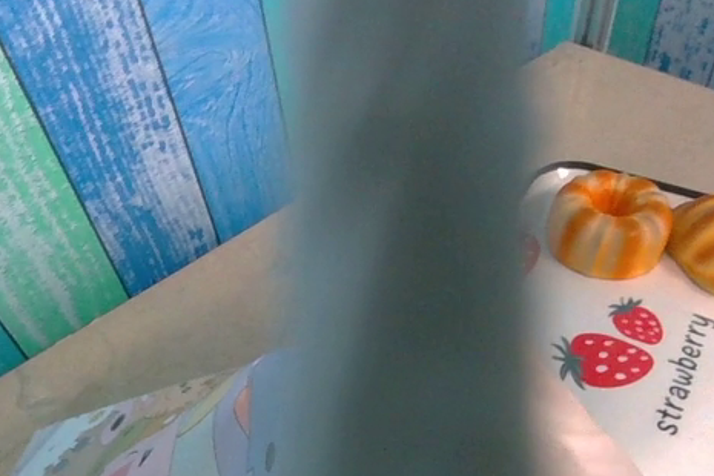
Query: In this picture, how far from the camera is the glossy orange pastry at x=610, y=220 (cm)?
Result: 43.8
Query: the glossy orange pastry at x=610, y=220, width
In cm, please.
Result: 8.6
